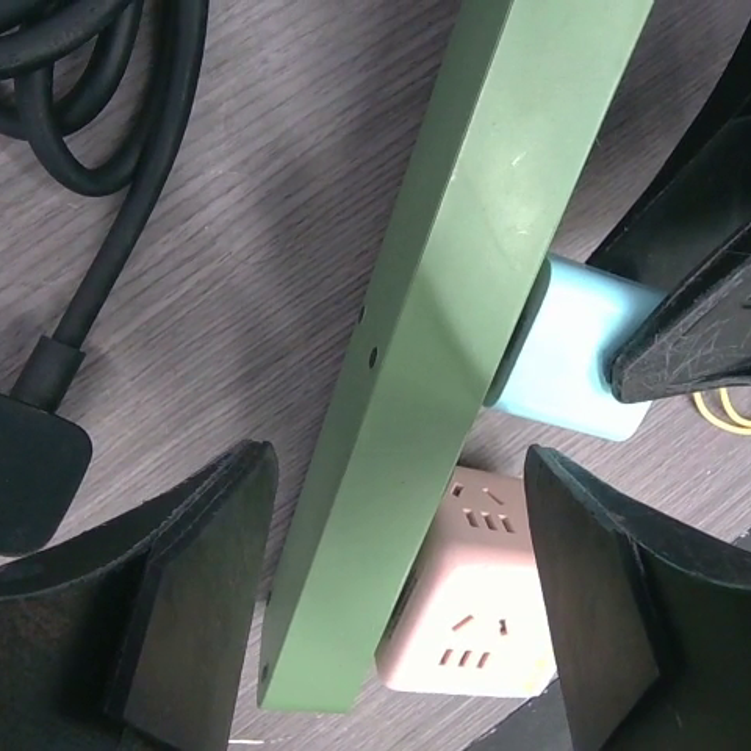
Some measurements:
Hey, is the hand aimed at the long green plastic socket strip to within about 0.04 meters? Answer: no
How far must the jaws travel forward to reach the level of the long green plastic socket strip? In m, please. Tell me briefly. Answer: Close to 0.041 meters.
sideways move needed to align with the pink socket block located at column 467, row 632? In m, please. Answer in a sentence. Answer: It's 0.019 meters right.
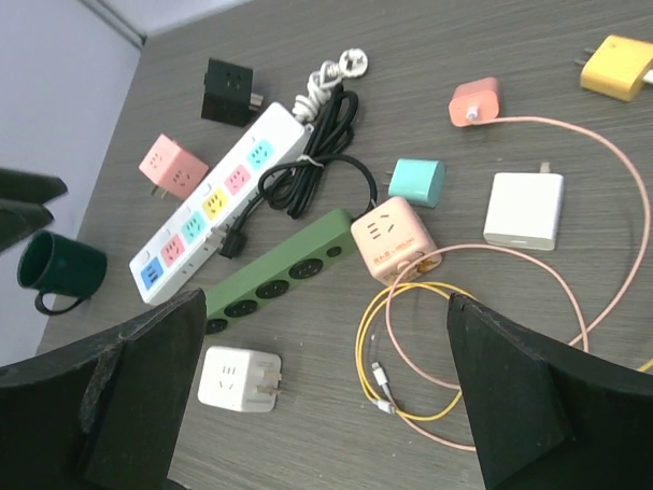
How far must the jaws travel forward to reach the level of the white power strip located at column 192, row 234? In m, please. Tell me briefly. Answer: Close to 0.277 meters.
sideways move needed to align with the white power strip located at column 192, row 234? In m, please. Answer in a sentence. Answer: It's 0.173 meters left.
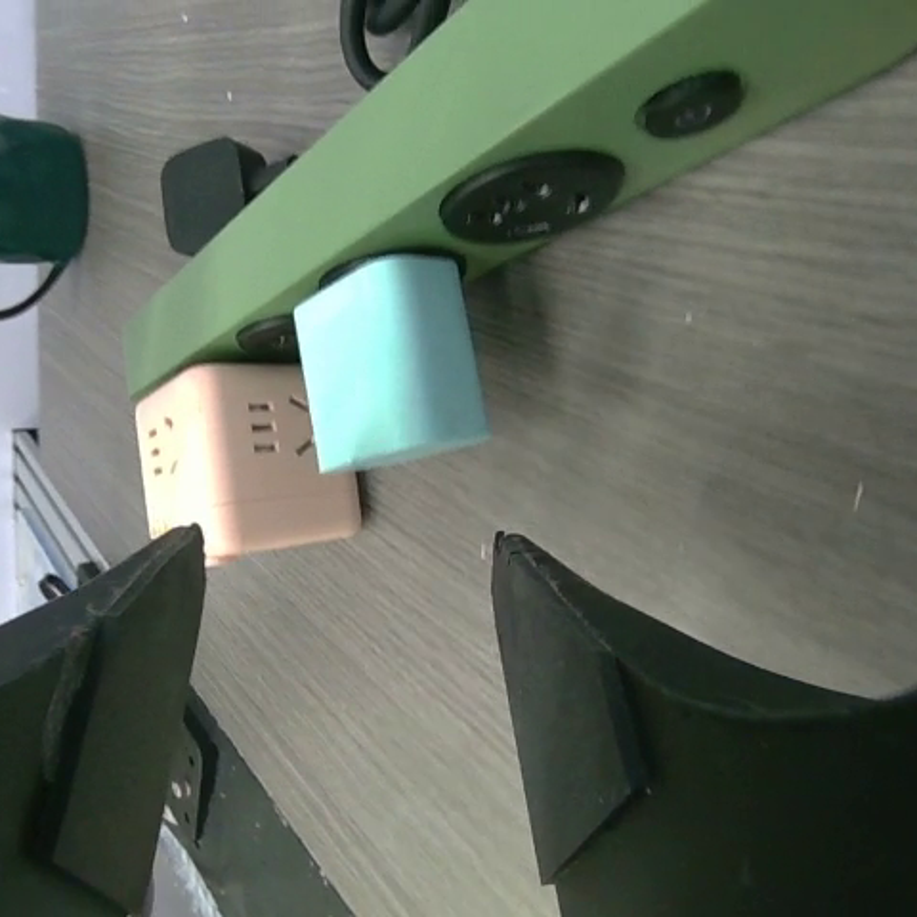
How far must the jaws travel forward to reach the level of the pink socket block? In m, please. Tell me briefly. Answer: Close to 0.067 meters.
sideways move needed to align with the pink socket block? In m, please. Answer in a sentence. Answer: It's 0.037 meters left.
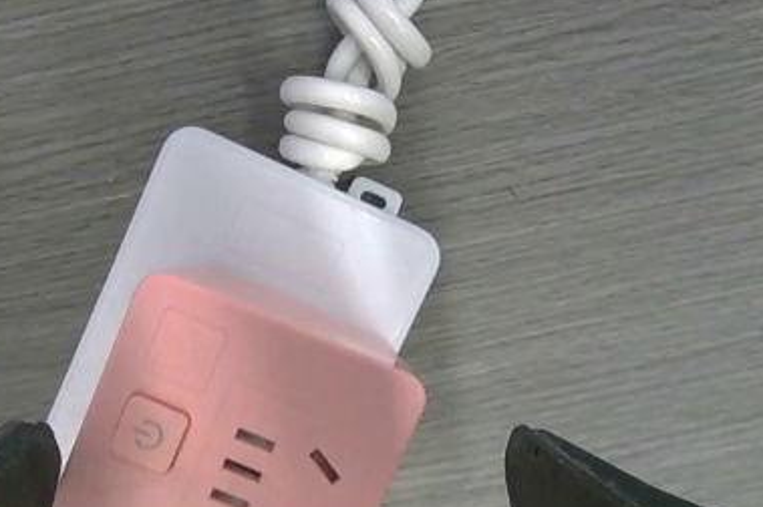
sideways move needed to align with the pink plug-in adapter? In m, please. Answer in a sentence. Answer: It's 0.006 meters left.
